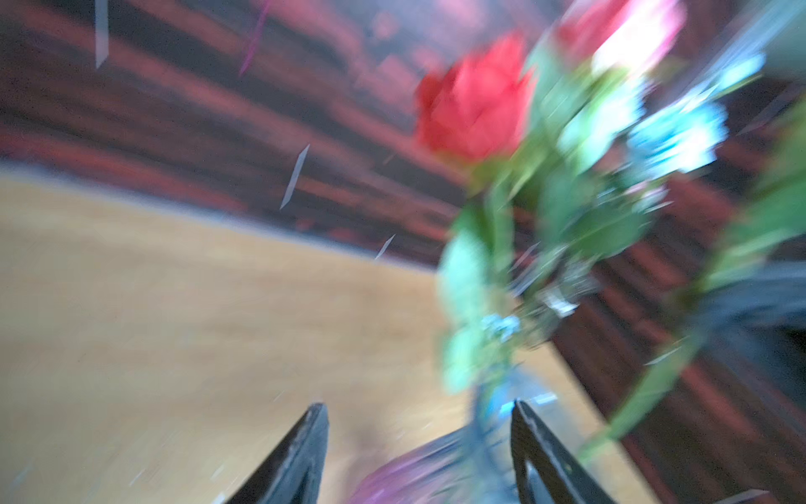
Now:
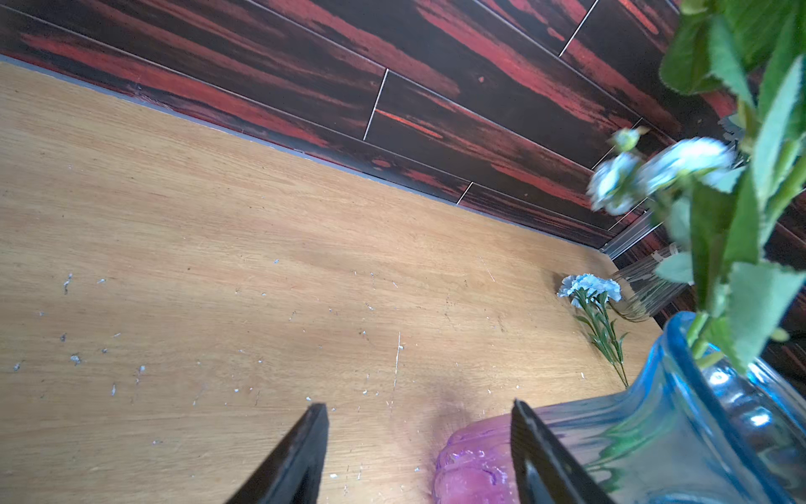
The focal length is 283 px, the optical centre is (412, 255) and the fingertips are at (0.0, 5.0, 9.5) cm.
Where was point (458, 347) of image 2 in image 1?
[371, 397]
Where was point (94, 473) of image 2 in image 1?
out of view
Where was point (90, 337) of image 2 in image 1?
out of view
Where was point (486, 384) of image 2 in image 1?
[399, 427]
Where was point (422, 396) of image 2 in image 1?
[338, 448]
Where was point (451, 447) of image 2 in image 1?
[362, 491]
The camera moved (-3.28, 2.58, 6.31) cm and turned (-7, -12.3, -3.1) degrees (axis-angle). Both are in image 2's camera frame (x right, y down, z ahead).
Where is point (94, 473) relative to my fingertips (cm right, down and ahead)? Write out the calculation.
Same point in image 1: out of view, so can't triangulate
Depth ≈ 16.8 cm
Right of the camera ≈ -19.0 cm
Down from the camera ≈ 12.1 cm
From the fingertips = (right, down, depth) - fingertips = (-19.0, 12.1, 16.8) - (0.0, 5.0, 9.5) = (-19.0, 7.1, 7.3) cm
Between the fingers? no
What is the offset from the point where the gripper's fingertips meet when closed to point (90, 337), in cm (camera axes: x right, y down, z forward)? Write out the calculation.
Same point in image 1: out of view, so can't triangulate
Depth ≈ 20.5 cm
Right of the camera ≈ -23.5 cm
Down from the camera ≈ 5.6 cm
From the fingertips = (right, down, depth) - fingertips = (-23.5, 5.6, 20.5) - (0.0, 5.0, 9.5) = (-23.5, 0.6, 11.0) cm
Between the fingers? no
